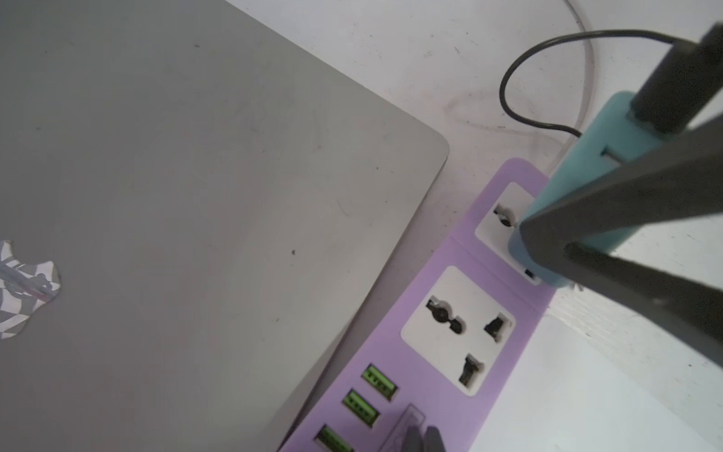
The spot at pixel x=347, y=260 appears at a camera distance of 13.6 cm.
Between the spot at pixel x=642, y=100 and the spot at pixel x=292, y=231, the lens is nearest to the spot at pixel x=642, y=100.
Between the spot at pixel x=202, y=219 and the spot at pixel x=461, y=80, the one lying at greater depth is the spot at pixel x=461, y=80.
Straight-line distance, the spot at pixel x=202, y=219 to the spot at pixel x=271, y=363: 6.7 cm.
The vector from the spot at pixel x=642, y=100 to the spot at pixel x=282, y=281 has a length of 13.7 cm.
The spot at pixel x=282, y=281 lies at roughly 13.3 cm from the camera.
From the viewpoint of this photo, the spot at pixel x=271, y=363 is 12.0 cm away.
